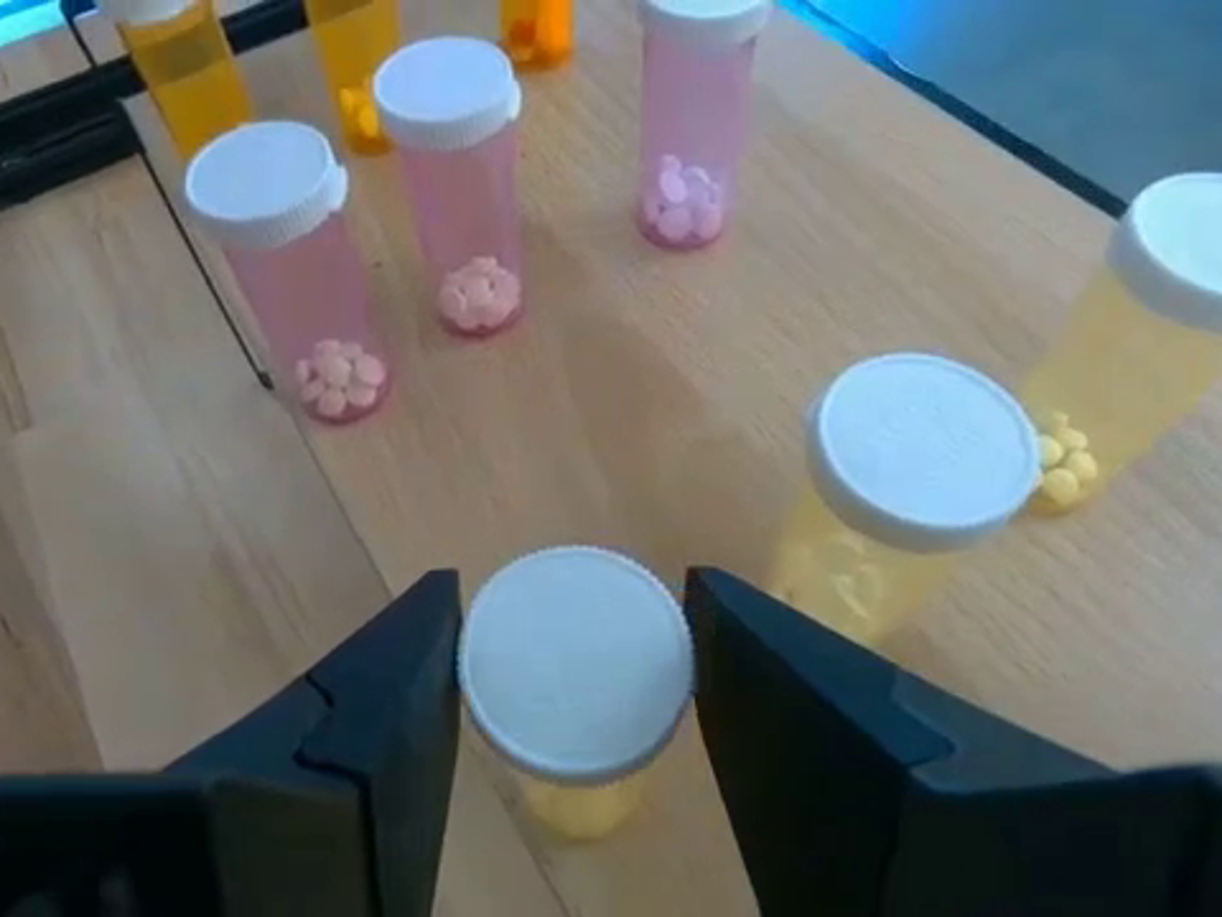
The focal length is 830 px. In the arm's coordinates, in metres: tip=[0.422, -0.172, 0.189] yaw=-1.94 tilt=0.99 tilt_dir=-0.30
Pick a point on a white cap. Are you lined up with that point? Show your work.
White cap: pixel (579, 650)
Where the gripper would land, going straight down: (587, 599)
Offset right in the image ≈ -0.001 m
Offset up in the image ≈ -0.013 m
Image right, in the arm's axes = (cos(yaw), sin(yaw)) = (cos(-1.94), sin(-1.94)) = (-0.361, -0.933)
Image up, in the arm's axes = (-sin(yaw), cos(yaw)) = (0.933, -0.361)
Move = offset right * image right + offset up * image up = -0.001 * (-0.361, -0.933) + (-0.013) * (0.933, -0.361) = (-0.012, 0.006) m
Target = tip + move = (0.422, -0.172) + (-0.012, 0.006) = (0.410, -0.166) m
Length of the move = sqrt((-0.012)^2 + 0.006^2) = 0.013 m
Lined up (within 0.02 m)? 0.013 < 0.02, so yes
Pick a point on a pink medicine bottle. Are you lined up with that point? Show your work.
Pink medicine bottle: pixel (703, 149)
Where the gripper would land, going straight down: (587, 599)
Offset right in the image ≈ 0.031 m
Offset up in the image ≈ 0.118 m
Image right, in the arm's axes = (cos(yaw), sin(yaw)) = (cos(-1.94), sin(-1.94)) = (-0.361, -0.933)
Image up, in the arm's axes = (-sin(yaw), cos(yaw)) = (0.933, -0.361)
Move = offset right * image right + offset up * image up = 0.031 * (-0.361, -0.933) + 0.118 * (0.933, -0.361) = (0.099, -0.072) m
Target = tip + move = (0.422, -0.172) + (0.099, -0.072) = (0.521, -0.244) m
Length of the move = sqrt(0.099^2 + (-0.072)^2) = 0.122 m
Lined up (within 0.02 m)? 0.122 >= 0.02, so no
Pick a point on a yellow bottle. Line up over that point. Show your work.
Yellow bottle: pixel (189, 92)
Where the gripper would land, going straight down: (587, 599)
Offset right in the image ≈ -0.091 m
Offset up in the image ≈ 0.145 m
Image right, in the arm's axes = (cos(yaw), sin(yaw)) = (cos(-1.94), sin(-1.94)) = (-0.361, -0.933)
Image up, in the arm's axes = (-sin(yaw), cos(yaw)) = (0.933, -0.361)
Move = offset right * image right + offset up * image up = -0.091 * (-0.361, -0.933) + 0.145 * (0.933, -0.361) = (0.168, 0.033) m
Target = tip + move = (0.422, -0.172) + (0.168, 0.033) = (0.590, -0.139) m
Length of the move = sqrt(0.168^2 + 0.033^2) = 0.171 m
Lined up before moving (within 0.02 m)? 0.171 >= 0.02, so no
